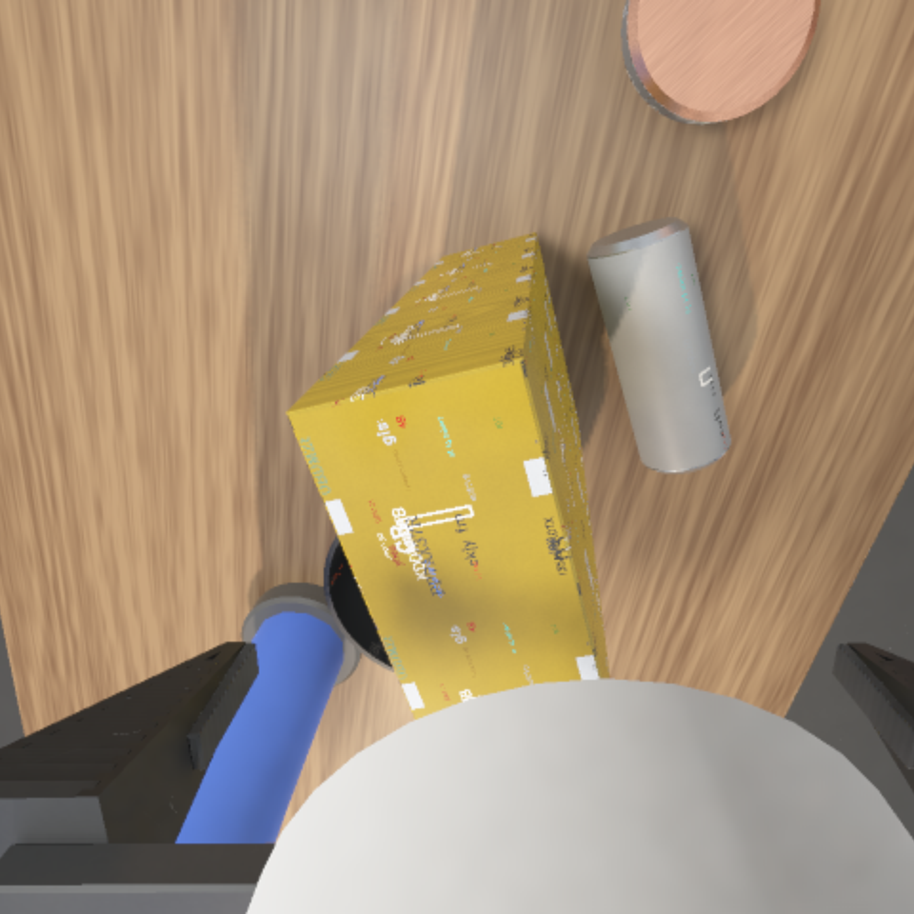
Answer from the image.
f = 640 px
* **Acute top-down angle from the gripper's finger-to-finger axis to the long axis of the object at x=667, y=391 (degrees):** 71°
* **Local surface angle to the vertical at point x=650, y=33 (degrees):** 90°
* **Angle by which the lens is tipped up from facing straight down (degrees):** 26°
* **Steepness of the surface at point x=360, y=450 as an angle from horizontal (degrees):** 0°
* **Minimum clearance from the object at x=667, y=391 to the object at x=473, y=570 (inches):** 1 inch
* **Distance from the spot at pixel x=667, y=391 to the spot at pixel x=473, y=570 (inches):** 8 inches
